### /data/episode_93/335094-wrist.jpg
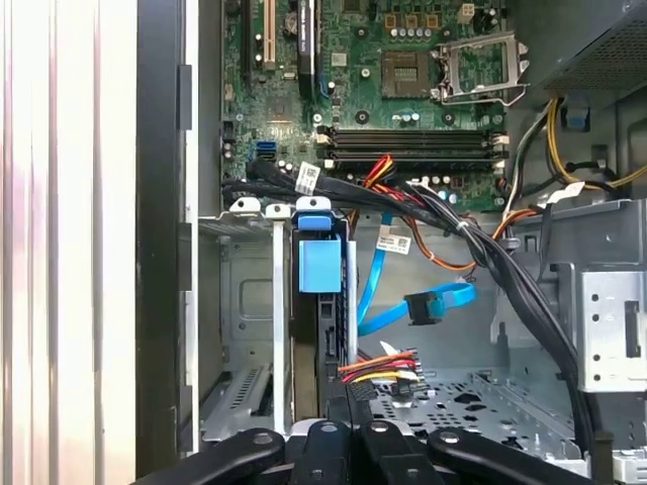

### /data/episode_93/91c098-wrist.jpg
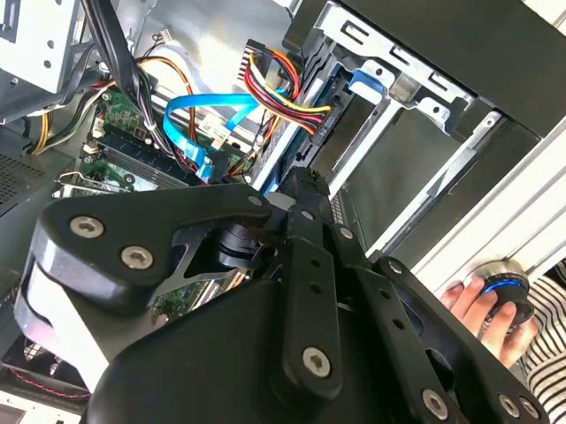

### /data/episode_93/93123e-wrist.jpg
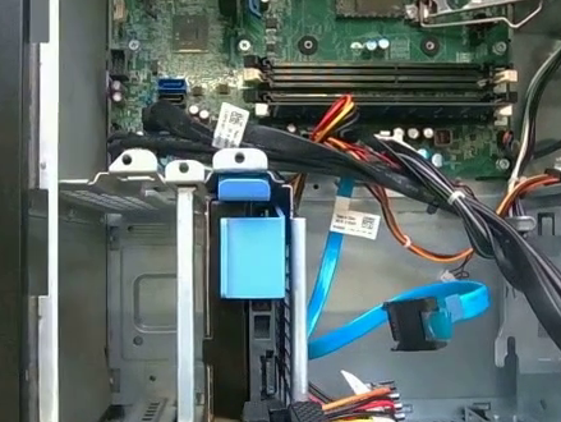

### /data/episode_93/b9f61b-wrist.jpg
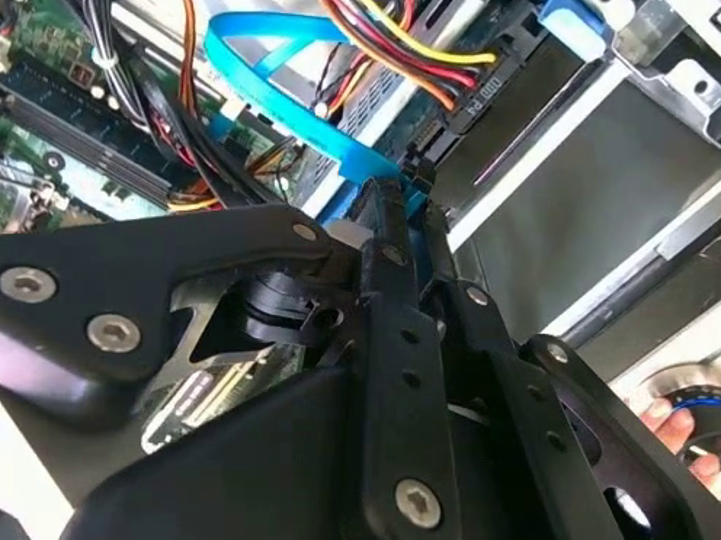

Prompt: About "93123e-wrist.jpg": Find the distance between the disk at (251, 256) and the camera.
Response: 16.2 cm

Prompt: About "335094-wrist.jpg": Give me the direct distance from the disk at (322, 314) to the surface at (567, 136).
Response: 30.1 cm

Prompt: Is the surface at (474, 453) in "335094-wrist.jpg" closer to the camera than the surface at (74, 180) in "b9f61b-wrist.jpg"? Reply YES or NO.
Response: YES

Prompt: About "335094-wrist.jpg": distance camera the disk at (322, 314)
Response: 20.7 cm

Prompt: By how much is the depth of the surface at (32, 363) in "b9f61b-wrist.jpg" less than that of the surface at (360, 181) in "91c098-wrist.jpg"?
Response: 27.4 cm

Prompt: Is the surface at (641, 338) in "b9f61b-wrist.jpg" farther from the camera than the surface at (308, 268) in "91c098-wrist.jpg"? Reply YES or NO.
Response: YES

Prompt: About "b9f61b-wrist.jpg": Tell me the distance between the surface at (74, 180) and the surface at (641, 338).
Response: 29.1 cm

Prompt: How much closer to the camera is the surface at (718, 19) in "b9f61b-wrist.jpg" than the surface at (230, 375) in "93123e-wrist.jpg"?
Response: 4.0 cm

